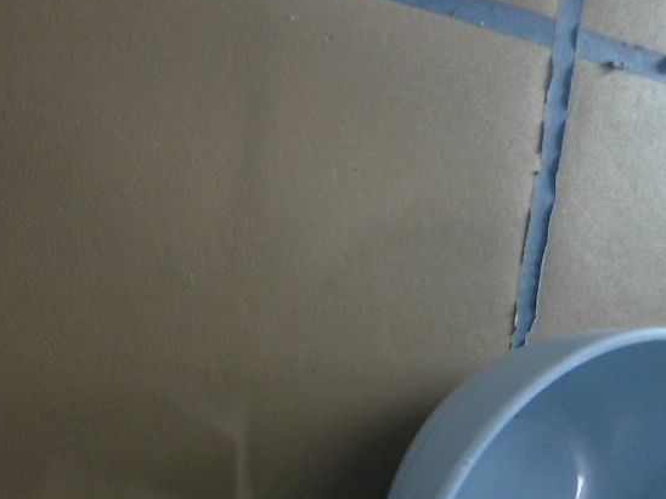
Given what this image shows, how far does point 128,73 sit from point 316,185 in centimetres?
7.0

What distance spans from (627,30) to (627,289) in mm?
113

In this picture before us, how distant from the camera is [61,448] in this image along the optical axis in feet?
0.573

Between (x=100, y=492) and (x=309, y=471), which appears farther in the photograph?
(x=309, y=471)

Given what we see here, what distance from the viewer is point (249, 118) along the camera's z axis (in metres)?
0.190

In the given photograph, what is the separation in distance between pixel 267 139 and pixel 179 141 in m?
0.029

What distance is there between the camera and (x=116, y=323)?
0.585ft

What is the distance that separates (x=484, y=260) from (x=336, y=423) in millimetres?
84

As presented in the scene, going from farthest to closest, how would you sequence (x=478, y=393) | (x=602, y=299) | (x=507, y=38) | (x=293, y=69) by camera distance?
(x=602, y=299), (x=507, y=38), (x=293, y=69), (x=478, y=393)

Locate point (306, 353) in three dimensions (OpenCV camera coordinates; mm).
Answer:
(-9, 37, 199)

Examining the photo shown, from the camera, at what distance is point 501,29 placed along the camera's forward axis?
22.1cm

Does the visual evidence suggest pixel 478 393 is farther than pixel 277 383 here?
No

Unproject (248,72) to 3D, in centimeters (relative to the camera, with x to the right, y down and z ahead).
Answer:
(-2.8, -6.0, 18.9)

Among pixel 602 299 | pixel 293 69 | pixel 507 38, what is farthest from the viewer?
pixel 602 299

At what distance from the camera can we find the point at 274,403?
0.196 m

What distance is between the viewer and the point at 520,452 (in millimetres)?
212

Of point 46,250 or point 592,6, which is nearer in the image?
point 46,250

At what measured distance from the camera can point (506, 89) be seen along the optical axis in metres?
0.222

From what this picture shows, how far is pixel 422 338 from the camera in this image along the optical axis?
0.705 ft

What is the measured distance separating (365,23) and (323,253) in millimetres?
84

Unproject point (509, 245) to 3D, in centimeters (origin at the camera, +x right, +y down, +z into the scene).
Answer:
(7.1, -0.1, 22.6)

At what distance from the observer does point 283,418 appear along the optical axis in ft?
0.648

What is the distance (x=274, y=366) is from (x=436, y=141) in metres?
0.102
